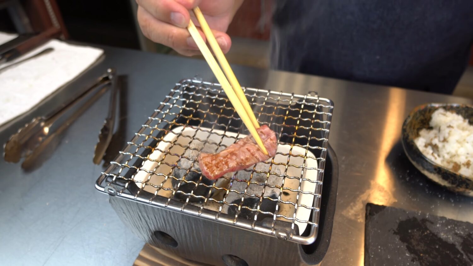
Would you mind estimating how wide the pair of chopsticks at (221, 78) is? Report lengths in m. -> Approx. 0.013 meters.
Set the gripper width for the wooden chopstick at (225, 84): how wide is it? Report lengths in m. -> Approx. 0.006 meters.
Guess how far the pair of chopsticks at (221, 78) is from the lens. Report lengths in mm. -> Approx. 257 millimeters.
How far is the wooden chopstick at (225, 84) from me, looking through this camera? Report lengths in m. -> Approx. 0.257 meters.
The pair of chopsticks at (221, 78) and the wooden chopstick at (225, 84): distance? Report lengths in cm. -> Approx. 0.6 centimeters.
